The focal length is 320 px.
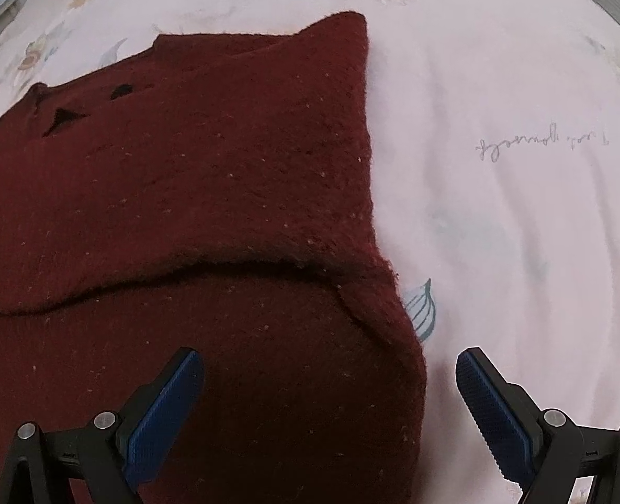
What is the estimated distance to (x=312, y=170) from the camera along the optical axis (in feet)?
0.489

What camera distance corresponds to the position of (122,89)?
0.200 metres

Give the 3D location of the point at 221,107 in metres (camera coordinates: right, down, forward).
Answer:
(-0.054, -0.086, 0.175)

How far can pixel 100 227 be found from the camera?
0.530 feet

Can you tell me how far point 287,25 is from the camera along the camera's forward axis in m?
0.218

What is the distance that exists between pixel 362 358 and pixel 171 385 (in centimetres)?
7.6

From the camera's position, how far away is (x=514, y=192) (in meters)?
0.156

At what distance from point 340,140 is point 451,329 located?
10.4 centimetres

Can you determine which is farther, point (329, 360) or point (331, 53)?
point (331, 53)

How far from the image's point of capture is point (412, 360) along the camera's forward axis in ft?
0.405

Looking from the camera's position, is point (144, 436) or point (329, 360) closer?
point (144, 436)

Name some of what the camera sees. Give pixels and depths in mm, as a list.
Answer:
- sweater (193, 194): 159 mm
- cover (522, 225): 150 mm

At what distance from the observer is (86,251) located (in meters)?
0.158

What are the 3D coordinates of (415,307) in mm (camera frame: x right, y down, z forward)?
(49, 26, 143)

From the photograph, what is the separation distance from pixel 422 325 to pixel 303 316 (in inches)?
2.15

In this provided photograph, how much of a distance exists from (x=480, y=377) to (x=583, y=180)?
0.555ft

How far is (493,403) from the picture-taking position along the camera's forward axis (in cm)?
7.8

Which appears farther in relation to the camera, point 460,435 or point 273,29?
point 273,29
